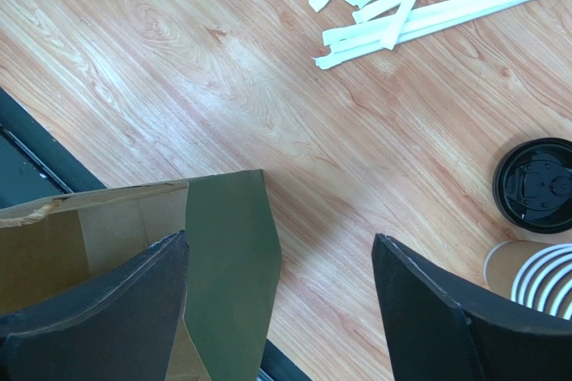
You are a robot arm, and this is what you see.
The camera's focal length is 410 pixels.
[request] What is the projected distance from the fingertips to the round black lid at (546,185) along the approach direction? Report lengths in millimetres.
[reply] 177 millimetres along the approach axis.
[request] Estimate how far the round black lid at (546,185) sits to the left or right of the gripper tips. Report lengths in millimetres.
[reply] Approximately 260 millimetres right.
